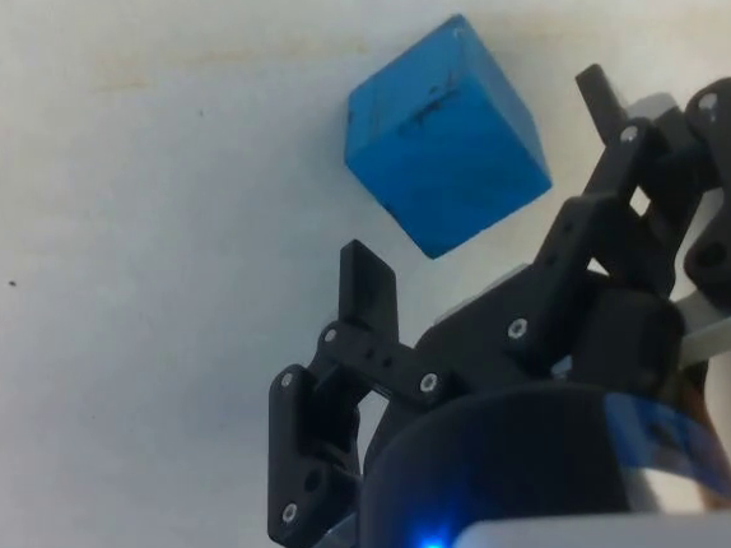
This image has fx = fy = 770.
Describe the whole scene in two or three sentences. A black two-fingered gripper with visible screws reaches in from the lower right over a pale, slightly stained surface. A scuffed blue cube sits just beyond the open fingers. A blue light glows near the bottom edge.
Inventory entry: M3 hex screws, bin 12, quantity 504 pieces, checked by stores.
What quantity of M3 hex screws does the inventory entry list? 504 pieces
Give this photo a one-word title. Gripper
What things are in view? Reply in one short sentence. A blue cube, a black robotic gripper and a pale surface are in view.
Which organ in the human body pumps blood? The heart
Give the depth of the blue cube near (445, 154) relative to the camera. Approx. 0.237 m.
